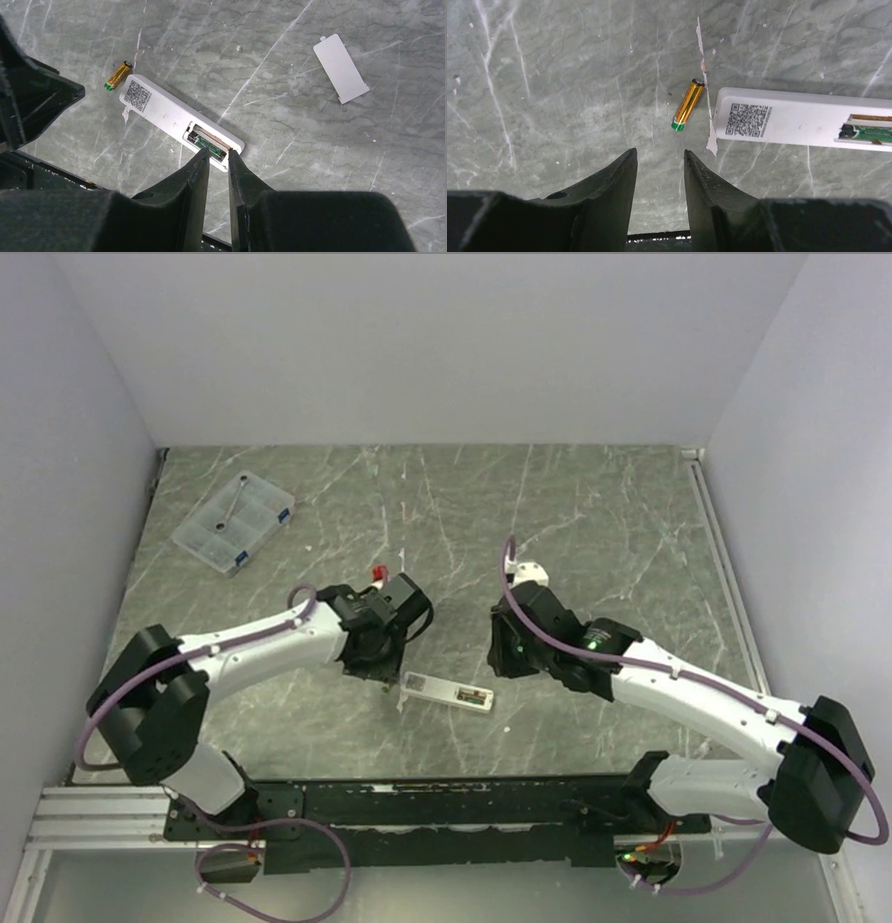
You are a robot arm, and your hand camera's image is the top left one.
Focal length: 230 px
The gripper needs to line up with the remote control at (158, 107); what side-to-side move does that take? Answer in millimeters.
68 millimetres left
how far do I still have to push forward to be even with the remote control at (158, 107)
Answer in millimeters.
About 90 millimetres
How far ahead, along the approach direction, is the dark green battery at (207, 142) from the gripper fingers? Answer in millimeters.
About 59 millimetres
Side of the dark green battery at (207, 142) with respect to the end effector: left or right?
Left
